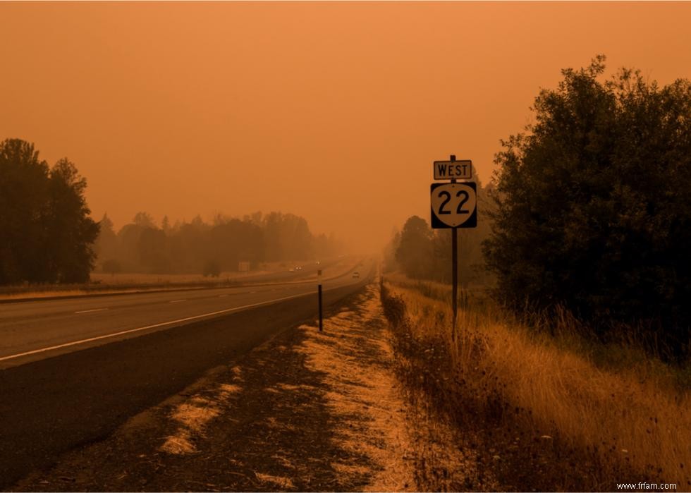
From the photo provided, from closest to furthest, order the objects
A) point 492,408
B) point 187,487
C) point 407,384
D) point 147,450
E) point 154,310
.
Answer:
point 187,487
point 147,450
point 492,408
point 407,384
point 154,310

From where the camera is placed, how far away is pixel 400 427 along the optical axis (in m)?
5.56

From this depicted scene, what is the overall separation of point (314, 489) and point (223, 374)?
4.33m

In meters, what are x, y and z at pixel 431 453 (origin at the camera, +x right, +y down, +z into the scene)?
(0.74, 1.78, 4.60)

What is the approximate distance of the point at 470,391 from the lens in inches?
247

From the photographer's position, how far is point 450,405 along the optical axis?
19.4 feet

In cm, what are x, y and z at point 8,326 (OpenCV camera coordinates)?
(-847, 200, 1348)

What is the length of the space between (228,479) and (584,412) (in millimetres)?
3796

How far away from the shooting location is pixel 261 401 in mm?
6469

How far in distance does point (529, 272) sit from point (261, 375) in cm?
963

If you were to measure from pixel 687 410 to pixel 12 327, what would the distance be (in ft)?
46.2

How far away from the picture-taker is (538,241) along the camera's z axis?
15.3 meters

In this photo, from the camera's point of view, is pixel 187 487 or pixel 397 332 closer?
pixel 187 487

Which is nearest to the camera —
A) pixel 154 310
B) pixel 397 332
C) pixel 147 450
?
pixel 147 450

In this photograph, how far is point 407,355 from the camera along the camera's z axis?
9.32 meters

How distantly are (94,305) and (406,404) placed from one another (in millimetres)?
17563

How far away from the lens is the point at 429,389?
679 cm

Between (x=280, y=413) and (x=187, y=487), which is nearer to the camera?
(x=187, y=487)

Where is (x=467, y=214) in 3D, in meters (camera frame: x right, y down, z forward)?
(2.22, -0.59, 9.80)

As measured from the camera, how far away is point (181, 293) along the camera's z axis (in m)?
32.0

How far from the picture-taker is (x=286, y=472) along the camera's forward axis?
4258 mm

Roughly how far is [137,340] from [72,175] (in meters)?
61.7

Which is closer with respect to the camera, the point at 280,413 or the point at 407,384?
the point at 280,413
